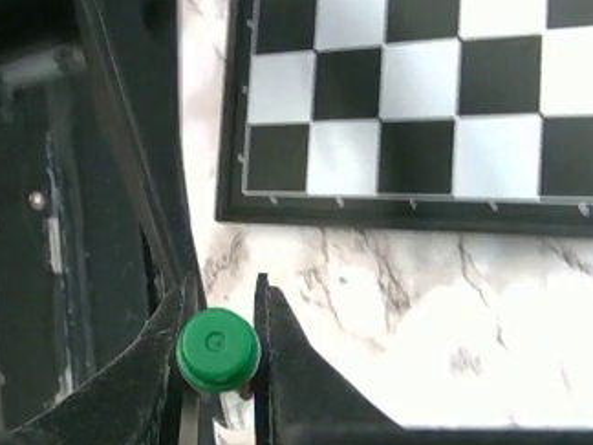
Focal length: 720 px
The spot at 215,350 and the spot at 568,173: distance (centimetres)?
23.4
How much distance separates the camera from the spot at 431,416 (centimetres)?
33.8
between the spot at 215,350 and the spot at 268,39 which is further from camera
spot at 268,39
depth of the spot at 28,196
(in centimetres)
46.0
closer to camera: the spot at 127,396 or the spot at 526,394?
spot at 127,396
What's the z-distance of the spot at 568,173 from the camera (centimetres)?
29.9
